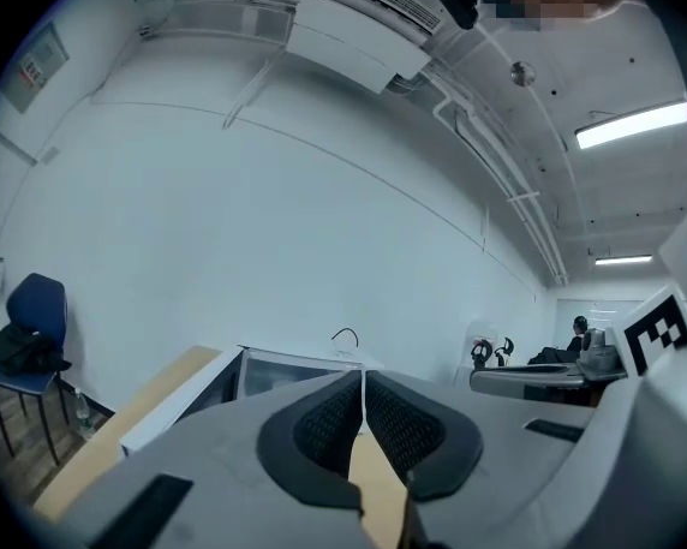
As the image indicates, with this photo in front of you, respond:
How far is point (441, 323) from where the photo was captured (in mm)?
1366

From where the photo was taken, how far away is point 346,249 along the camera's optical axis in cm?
108.8

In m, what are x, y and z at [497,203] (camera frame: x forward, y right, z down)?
(1.971, 2.157, -1.037)

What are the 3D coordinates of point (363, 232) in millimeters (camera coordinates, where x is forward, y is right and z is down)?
(1142, 125, -271)

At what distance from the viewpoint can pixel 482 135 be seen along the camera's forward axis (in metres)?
1.02

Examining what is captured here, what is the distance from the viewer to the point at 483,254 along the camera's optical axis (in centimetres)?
168.4

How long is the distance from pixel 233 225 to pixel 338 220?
58.3 centimetres

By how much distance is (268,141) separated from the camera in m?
0.94

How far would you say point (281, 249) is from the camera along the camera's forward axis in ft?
3.10

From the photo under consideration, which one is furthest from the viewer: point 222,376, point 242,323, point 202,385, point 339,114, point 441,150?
point 441,150

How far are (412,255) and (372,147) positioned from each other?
2.921ft

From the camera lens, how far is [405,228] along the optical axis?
1275mm

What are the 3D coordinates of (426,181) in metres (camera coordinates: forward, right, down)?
(1.418, 0.726, -0.831)

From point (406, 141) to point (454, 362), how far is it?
210.6 cm

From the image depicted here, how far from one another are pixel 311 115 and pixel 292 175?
0.55m

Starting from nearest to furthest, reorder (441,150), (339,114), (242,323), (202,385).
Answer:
(202,385) → (242,323) → (339,114) → (441,150)

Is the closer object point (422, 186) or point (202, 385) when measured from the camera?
point (202, 385)

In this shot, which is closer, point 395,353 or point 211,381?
point 211,381

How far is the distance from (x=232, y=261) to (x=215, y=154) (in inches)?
25.10

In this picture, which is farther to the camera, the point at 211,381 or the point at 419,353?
the point at 419,353

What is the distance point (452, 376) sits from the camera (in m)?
1.41

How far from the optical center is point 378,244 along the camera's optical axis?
46.41 inches

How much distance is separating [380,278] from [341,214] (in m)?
0.47
